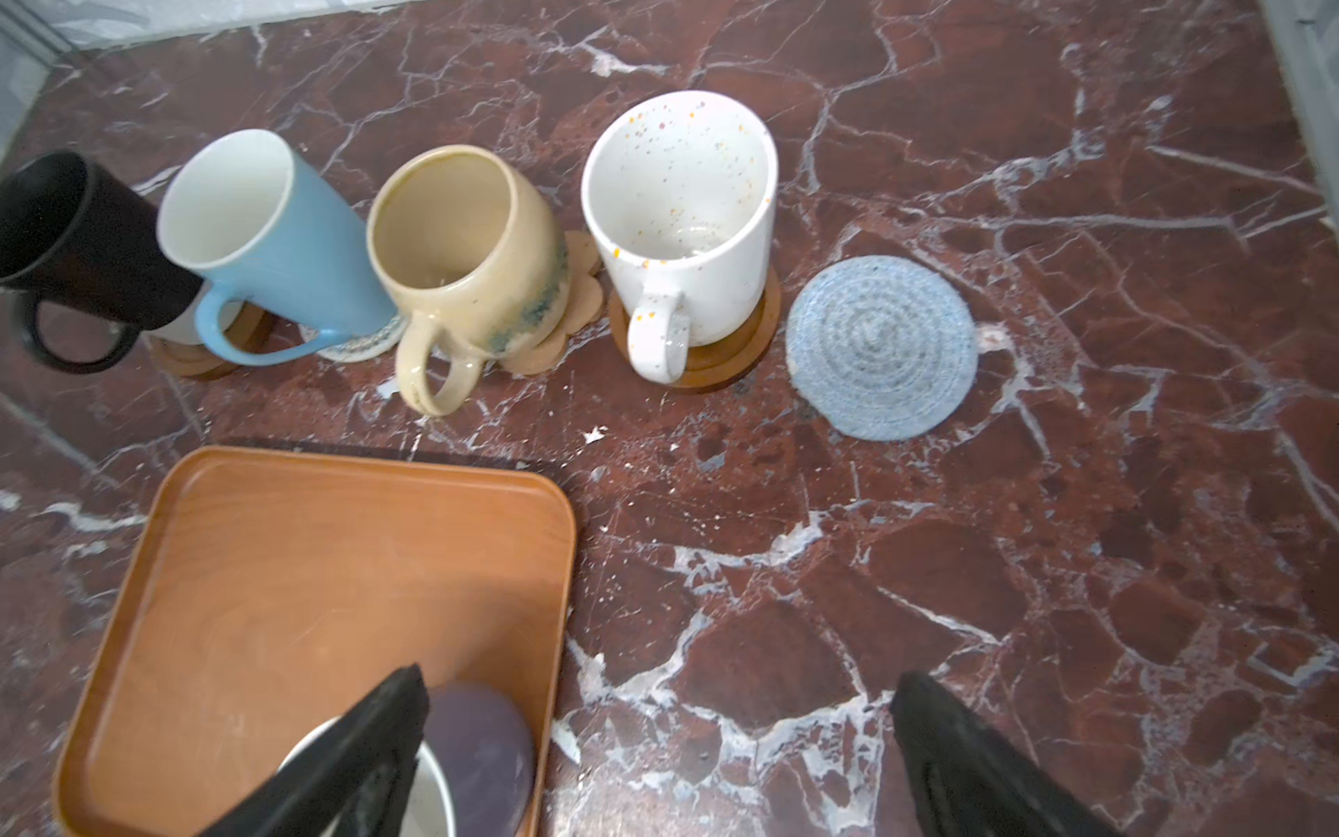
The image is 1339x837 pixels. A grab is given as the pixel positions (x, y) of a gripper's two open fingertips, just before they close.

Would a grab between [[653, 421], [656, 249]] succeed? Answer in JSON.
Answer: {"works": true}

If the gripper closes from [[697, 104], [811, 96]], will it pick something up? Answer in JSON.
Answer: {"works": false, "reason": "misses"}

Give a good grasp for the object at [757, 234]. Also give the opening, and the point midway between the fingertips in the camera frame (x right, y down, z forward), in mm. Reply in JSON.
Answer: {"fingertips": [[620, 314], [790, 238]], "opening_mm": 90, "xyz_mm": [26, -67, 232]}

